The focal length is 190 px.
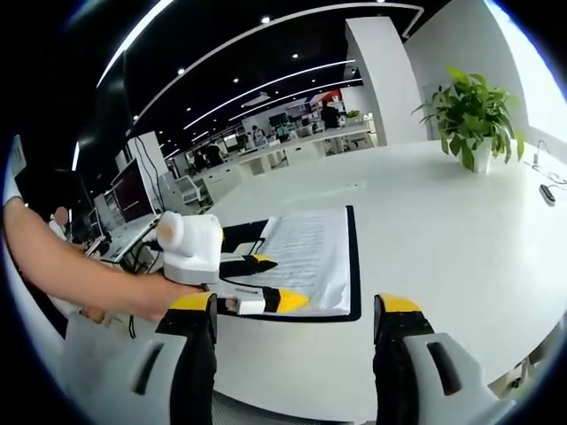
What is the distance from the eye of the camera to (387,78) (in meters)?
1.852

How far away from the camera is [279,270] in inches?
12.81

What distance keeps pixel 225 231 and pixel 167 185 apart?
347.4 cm

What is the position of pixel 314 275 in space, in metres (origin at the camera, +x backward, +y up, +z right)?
(-0.285, -0.094, 0.037)

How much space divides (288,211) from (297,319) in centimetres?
37.0

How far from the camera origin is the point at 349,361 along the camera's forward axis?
0.516 ft

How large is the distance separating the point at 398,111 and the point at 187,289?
300.0 cm

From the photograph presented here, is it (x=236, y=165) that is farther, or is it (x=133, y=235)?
(x=236, y=165)

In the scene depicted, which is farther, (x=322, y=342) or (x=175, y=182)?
(x=175, y=182)

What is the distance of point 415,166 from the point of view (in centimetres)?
58.1

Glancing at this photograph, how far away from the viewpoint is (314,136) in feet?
9.111

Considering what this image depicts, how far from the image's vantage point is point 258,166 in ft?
11.127

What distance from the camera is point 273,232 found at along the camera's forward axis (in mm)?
454

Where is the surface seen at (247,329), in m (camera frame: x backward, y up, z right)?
(-0.239, -0.170, -0.065)

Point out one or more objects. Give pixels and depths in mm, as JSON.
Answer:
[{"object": "pages", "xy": [314, 243], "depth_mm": 365}]

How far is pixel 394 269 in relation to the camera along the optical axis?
0.252 m

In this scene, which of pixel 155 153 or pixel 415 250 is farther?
pixel 155 153

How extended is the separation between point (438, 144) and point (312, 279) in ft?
3.510
